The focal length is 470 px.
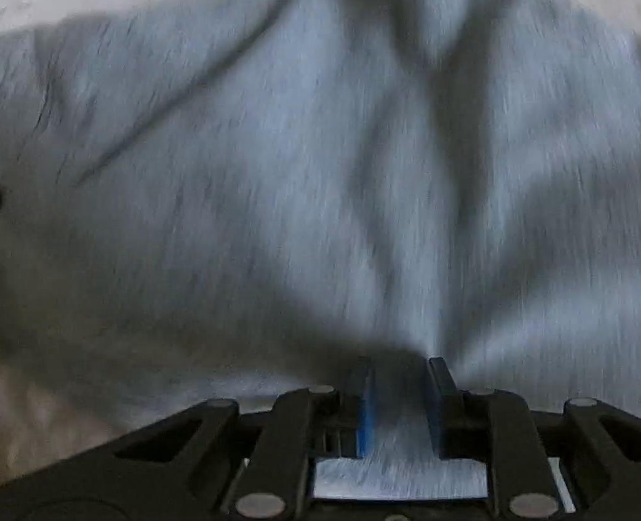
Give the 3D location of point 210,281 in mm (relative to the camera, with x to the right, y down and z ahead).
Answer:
(-37, 7, 155)

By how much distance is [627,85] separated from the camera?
0.499ft

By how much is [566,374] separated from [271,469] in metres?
0.095

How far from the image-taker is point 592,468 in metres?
0.061

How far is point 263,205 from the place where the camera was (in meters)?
0.159

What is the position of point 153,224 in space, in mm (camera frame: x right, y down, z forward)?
(-63, -13, 166)

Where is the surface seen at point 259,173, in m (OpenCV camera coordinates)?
(-0.022, -0.031, 0.164)

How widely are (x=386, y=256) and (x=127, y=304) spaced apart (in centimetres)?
9.4

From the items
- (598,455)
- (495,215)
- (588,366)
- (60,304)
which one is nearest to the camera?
(598,455)

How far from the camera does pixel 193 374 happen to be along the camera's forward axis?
14.6 centimetres

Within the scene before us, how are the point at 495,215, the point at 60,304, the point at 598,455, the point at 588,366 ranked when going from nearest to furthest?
the point at 598,455
the point at 588,366
the point at 495,215
the point at 60,304

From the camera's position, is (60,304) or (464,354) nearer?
(464,354)

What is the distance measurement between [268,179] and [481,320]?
86 mm

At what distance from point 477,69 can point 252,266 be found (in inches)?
4.36

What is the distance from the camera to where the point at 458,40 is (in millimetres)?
169

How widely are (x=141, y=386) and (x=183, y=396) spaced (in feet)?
0.056

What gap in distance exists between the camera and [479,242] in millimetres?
139

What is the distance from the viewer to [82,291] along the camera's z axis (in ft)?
0.540

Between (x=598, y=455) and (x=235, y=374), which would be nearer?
(x=598, y=455)

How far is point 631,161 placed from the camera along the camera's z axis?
137 mm

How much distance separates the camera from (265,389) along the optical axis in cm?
14.0

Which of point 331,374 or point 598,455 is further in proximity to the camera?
point 331,374
